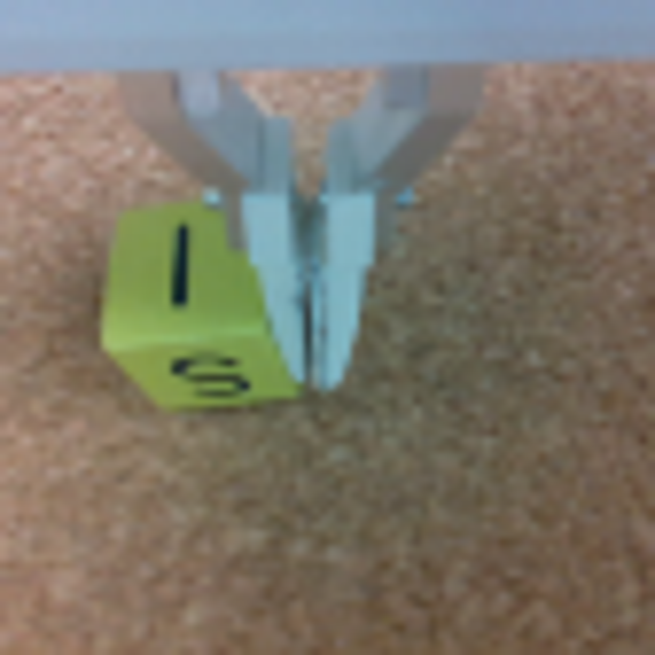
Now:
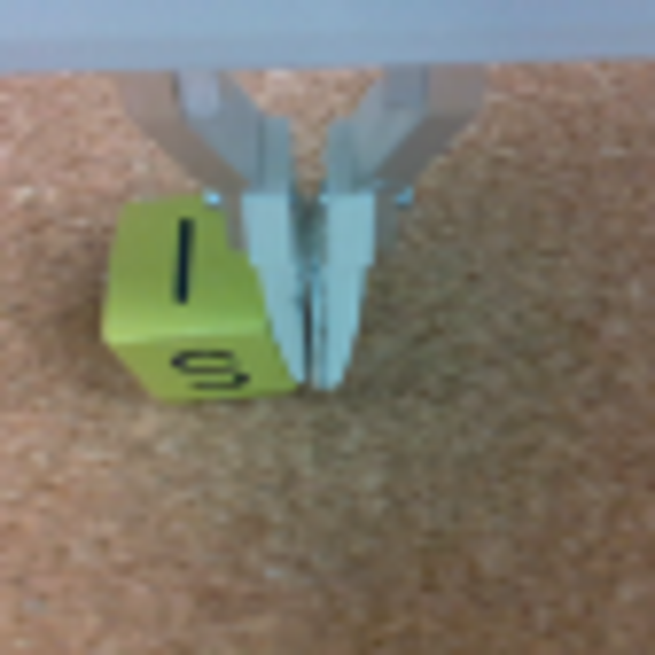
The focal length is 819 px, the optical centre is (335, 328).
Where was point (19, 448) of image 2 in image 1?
out of view
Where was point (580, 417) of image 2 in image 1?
[182, 441]
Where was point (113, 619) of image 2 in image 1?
out of view
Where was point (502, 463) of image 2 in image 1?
[94, 491]
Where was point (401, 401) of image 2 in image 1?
[2, 429]
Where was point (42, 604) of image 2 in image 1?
out of view
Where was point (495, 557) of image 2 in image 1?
[67, 588]
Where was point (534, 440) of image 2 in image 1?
[131, 466]
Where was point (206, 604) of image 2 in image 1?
out of view
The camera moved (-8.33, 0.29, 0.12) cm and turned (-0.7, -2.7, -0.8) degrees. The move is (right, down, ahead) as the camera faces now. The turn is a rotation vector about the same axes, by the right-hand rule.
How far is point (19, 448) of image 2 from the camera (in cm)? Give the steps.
In image 1: out of view, so can't triangulate
Depth by eye ≈ 19.1 cm
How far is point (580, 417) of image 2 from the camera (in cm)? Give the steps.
In image 1: (182, 441)
Lens distortion: small
Without the rotation = (182, 441) rotated by (0.7, 2.7, 0.8) degrees = (220, 428)
Shift in x = 220 - 580 = -360 px
Pixels from centre = 220 - 335 = -115 px
Depth = (focal length * move right - pixels from centre * move ahead) / shift = (819 * (-8.33) - (-115) * 0.12) / (-360) = (-6822.27 - (-13.8)) / (-360) = -6808.47 / (-360) = 18.9 cm
